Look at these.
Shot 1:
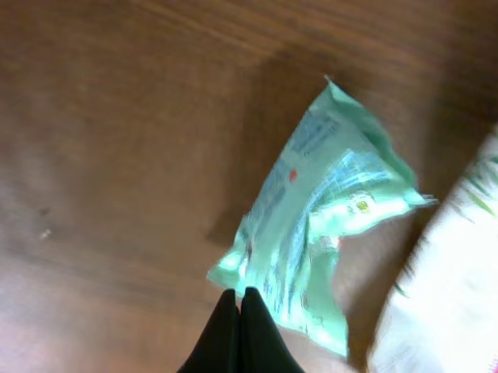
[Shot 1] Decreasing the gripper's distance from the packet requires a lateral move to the right.
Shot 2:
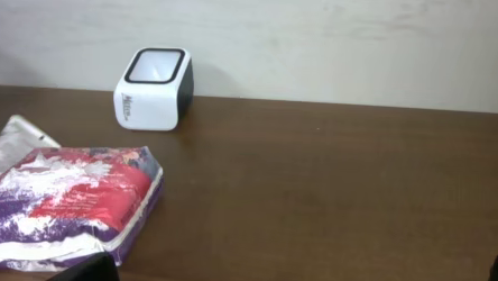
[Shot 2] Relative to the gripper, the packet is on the left.
